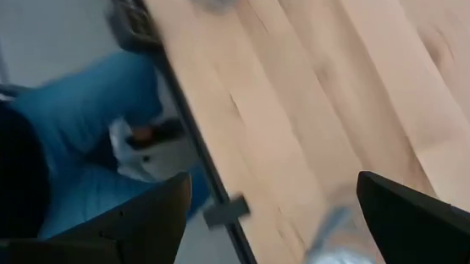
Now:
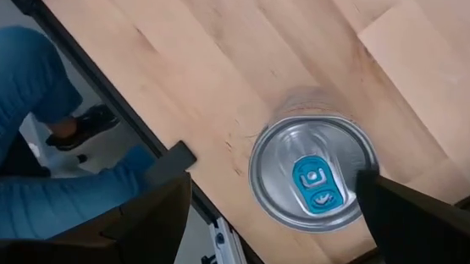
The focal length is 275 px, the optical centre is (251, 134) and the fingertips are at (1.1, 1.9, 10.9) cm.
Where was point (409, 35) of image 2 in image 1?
[464, 167]
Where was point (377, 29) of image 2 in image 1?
[435, 154]
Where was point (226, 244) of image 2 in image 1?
out of view
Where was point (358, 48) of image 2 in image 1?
[414, 166]
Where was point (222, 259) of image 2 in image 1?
out of view
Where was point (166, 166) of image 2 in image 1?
[224, 211]
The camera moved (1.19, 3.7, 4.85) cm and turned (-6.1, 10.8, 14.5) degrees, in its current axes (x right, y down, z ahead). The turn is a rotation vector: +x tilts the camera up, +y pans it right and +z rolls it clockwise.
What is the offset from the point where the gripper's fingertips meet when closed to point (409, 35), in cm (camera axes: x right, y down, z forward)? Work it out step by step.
Same point in image 1: (464, 167)
Lens distortion: small
Corrected for the turn = (464, 167) rotated by (6.1, -10.8, -14.5) degrees = (389, 94)
Shift in y = 94 - 35 = 59 px
Pixels from centre = 94 - 134 = -40 px
Depth = (focal length * move down - pixels from centre * move ahead) / shift = (275 * 3.7 - (-40) * 4.85) / 59 = (1017.5 - (-194)) / 59 = 1211.5 / 59 = 20.5 cm
Right of the camera: about 11.9 cm
Down from the camera: about -7.5 cm
Offset = (right, down, depth) - fingertips = (11.9, -7.5, 20.5) - (1.1, 1.9, 10.9) = (10.8, -9.4, 9.6) cm
Would closing now pinch that exact spot? no
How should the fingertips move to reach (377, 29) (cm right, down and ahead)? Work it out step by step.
Same point in image 1: (435, 154)
Lens distortion: small
Corrected for the turn = (435, 154) rotated by (6.1, -10.8, -14.5) degrees = (365, 88)
Shift in y = 88 - 29 = 59 px
Pixels from centre = 88 - 134 = -46 px
Depth = (focal length * move down - pixels from centre * move ahead) / shift = (275 * 3.7 - (-46) * 4.85) / 59 = (1017.5 - (-223.1)) / 59 = 1240.6 / 59 = 21.0 cm
Right of the camera = (x - centre x) * depth / focal length = (377 - 251) * 21.0 / 275 = 9.6 cm
Down from the camera = (y - centre y) * depth / focal length = (29 - 134) * 21.0 / 275 = -8.0 cm
Offset = (right, down, depth) - fingertips = (9.6, -8.0, 21.0) - (1.1, 1.9, 10.9) = (8.5, -9.9, 10.1) cm
Would closing now pinch that exact spot? no
